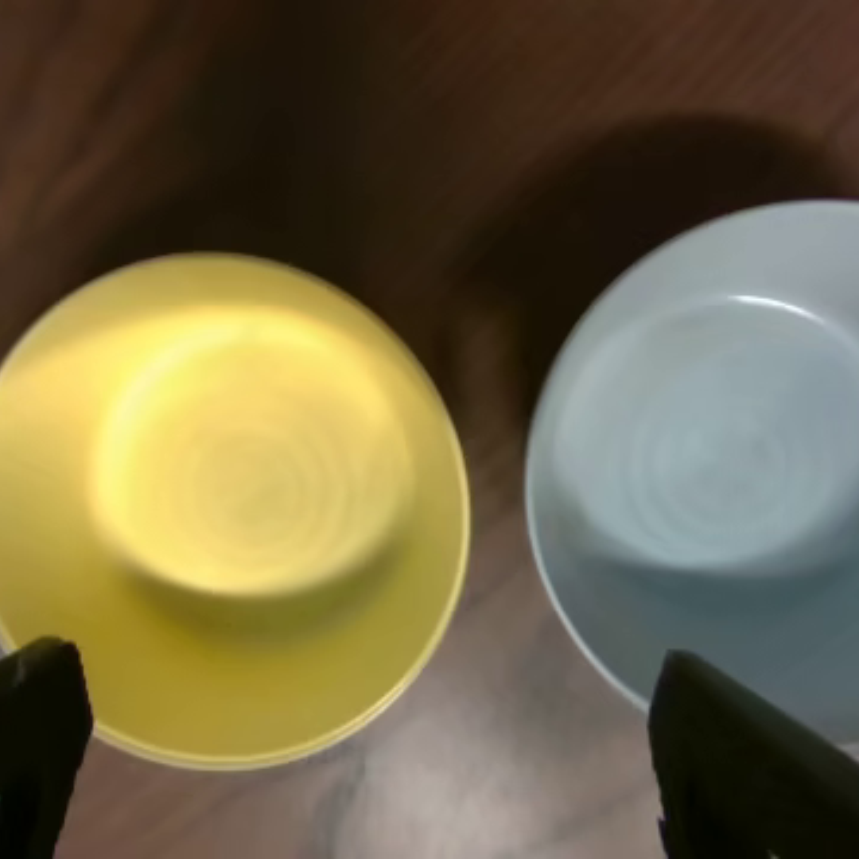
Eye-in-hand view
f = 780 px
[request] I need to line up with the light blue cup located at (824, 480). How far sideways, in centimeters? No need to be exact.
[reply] 12cm to the right
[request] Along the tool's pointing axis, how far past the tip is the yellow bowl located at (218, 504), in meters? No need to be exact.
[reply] 0.12m
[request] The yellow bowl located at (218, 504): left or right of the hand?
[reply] left
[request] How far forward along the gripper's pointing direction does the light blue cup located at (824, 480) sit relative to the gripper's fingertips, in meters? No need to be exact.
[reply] 0.11m
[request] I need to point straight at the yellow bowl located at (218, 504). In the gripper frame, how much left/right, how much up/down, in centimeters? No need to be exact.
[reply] 4cm to the left and 4cm down
